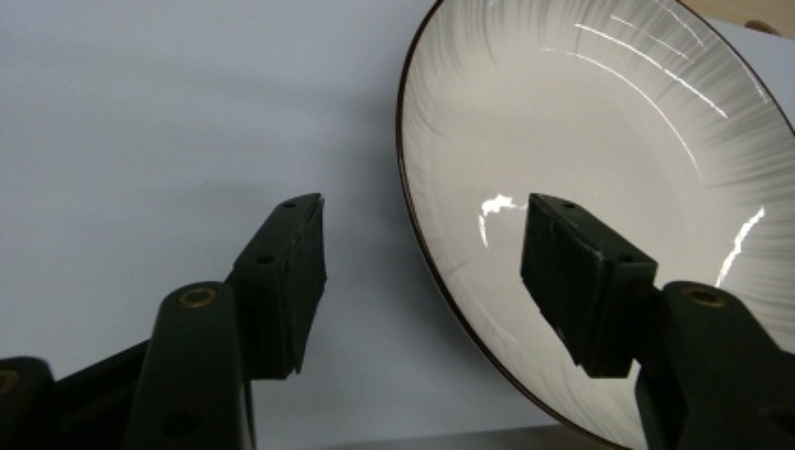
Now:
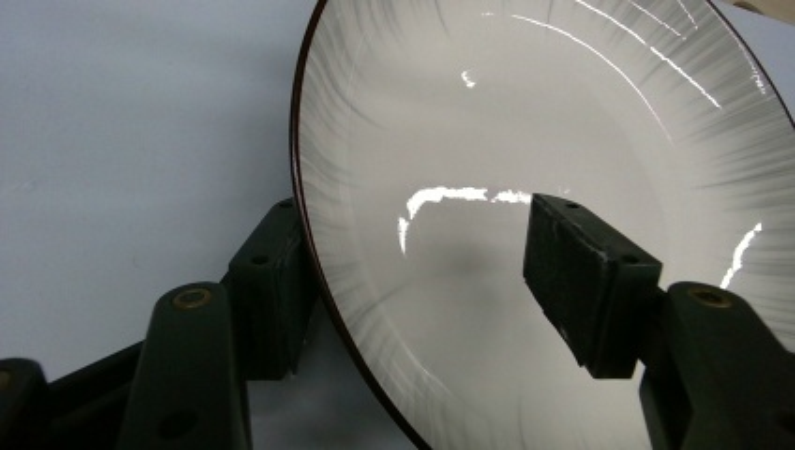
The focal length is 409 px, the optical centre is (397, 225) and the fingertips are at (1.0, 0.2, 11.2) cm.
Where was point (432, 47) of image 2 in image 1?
[485, 77]
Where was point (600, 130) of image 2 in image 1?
[624, 140]
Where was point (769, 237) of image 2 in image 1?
[772, 227]
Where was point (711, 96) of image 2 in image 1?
[720, 109]
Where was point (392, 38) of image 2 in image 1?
[455, 71]
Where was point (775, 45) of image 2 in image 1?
[784, 61]
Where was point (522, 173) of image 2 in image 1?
[560, 179]
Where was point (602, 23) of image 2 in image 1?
[622, 51]
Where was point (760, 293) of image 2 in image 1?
[760, 274]
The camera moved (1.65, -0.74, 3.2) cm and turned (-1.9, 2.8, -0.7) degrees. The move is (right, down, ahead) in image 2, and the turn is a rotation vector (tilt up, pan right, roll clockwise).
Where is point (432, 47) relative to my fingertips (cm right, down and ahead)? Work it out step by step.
Match in image 1: (485, 77)
Lens distortion: small
With the camera's turn undone = (485, 77) rotated by (1.9, -2.8, 0.7) degrees = (467, 64)
Disparity in x = 467 - 432 = 35 px
Pixels from centre = 467 - 397 = 70 px
Depth = (focal length · move right - pixels from centre · move ahead) / disparity = (409 · 1.65 - 70 · 3.2) / 35 = (674.85 - 224) / 35 = 450.85 / 35 = 12.9 cm
Right of the camera = (x - centre x) · depth / focal length = (432 - 397) · 12.9 / 409 = 1.1 cm
Down from the camera = (y - centre y) · depth / focal length = (47 - 225) · 12.9 / 409 = -5.6 cm
From the fingertips = (right, down, depth) - fingertips = (1.1, -5.6, 12.9) - (1.0, 0.2, 11.2) = (0.1, -5.8, 1.7) cm
Between the fingers? no
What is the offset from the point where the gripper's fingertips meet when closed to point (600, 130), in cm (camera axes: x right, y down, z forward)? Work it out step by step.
Match in image 1: (624, 140)
Lens distortion: small
With the camera's turn undone = (624, 140) rotated by (1.9, -2.8, 0.7) degrees = (601, 131)
Disparity in x = 601 - 600 = 1 px, too small to triangulate
Depth by eye ≈ 15.2 cm
Right of the camera = (x - centre x) · depth / focal length = (600 - 397) · 15.2 / 409 = 7.5 cm
Down from the camera = (y - centre y) · depth / focal length = (130 - 225) · 15.2 / 409 = -3.5 cm
From the fingertips = (right, down, depth) - fingertips = (7.5, -3.5, 15.2) - (1.0, 0.2, 11.2) = (6.5, -3.7, 4.0) cm
Between the fingers? no
